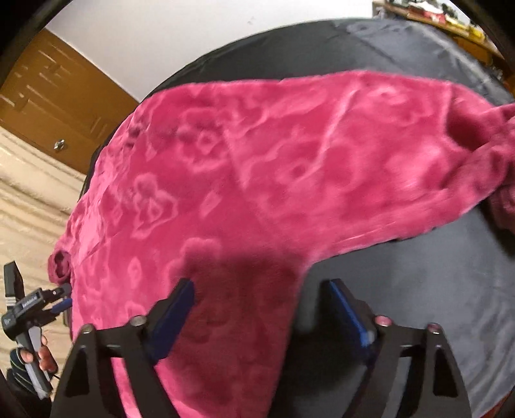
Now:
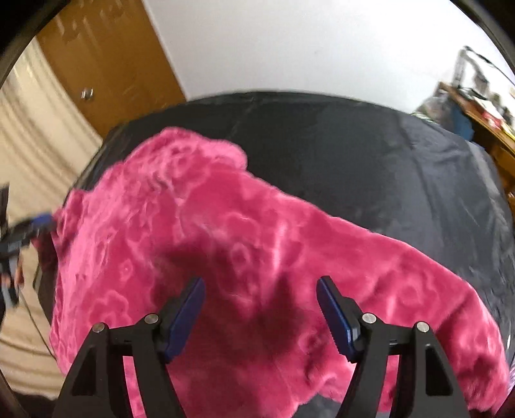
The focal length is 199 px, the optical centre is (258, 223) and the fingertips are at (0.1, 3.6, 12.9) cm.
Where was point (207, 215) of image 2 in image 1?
[168, 121]
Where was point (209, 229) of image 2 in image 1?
[173, 130]
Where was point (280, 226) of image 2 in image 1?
[232, 103]
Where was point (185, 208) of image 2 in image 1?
[150, 128]
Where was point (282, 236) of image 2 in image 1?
[237, 108]
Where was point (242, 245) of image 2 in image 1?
[206, 130]
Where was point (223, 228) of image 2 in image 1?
[183, 124]
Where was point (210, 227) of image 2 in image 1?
[174, 129]
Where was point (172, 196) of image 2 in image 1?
[143, 131]
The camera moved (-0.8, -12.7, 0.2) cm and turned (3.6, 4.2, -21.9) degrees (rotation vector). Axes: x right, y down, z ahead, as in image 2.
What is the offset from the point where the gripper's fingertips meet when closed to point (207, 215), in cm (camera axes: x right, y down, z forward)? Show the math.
Match in image 1: (168, 121)
Lens distortion: too large to triangulate
Depth ~ 21.0 cm
Right of the camera = (x - centre x) * depth / focal length = (207 - 258) * 21.0 / 199 = -5.4 cm
Down from the camera = (y - centre y) * depth / focal length = (215 - 223) * 21.0 / 199 = -0.8 cm
From the fingertips = (right, down, depth) - fingertips = (-5.4, -0.8, 21.0) - (0.1, 3.6, 12.9) = (-5.5, -4.4, 8.1) cm
Between the fingers? no
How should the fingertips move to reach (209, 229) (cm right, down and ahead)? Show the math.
Match in image 1: (173, 130)
Lens distortion: too large to triangulate
Depth ~ 20.4 cm
Right of the camera = (x - centre x) * depth / focal length = (209 - 258) * 20.4 / 199 = -5.0 cm
Down from the camera = (y - centre y) * depth / focal length = (229 - 223) * 20.4 / 199 = 0.6 cm
From the fingertips = (right, down, depth) - fingertips = (-5.0, 0.6, 20.4) - (0.1, 3.6, 12.9) = (-5.1, -3.0, 7.5) cm
Between the fingers? no
